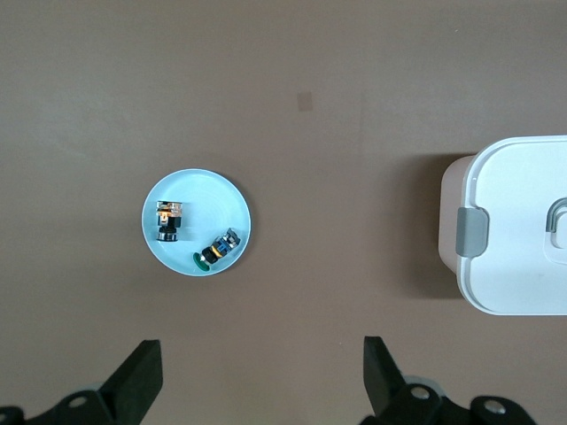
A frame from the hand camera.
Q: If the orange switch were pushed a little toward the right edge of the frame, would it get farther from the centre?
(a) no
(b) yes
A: a
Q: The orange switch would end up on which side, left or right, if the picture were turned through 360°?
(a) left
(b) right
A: a
